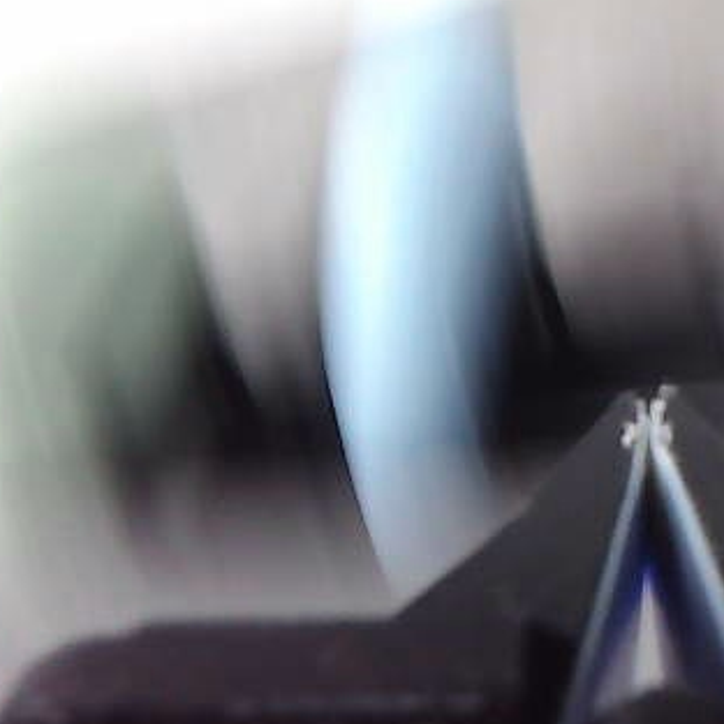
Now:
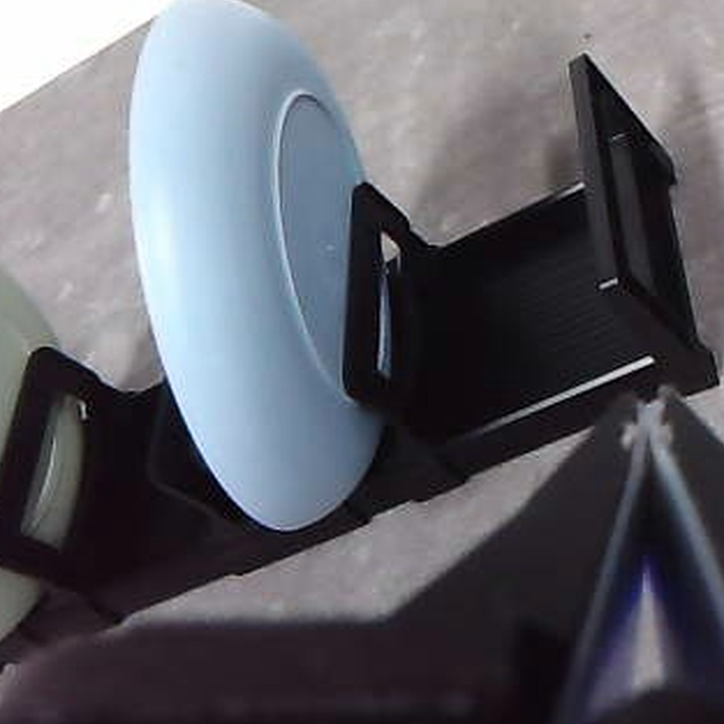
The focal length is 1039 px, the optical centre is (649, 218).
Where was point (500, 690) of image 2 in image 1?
on the gripper
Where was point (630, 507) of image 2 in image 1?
on the gripper
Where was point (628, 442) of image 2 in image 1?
on the gripper
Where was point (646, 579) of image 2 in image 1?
on the gripper
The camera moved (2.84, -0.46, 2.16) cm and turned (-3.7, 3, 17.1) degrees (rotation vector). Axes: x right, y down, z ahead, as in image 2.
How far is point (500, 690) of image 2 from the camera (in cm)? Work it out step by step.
Same point in image 1: it moves with the camera, so can't triangulate
Depth by eye ≈ 5.3 cm
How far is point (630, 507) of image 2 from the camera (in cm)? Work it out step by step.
Same point in image 1: it moves with the camera, so can't triangulate
Depth by eye ≈ 10.4 cm
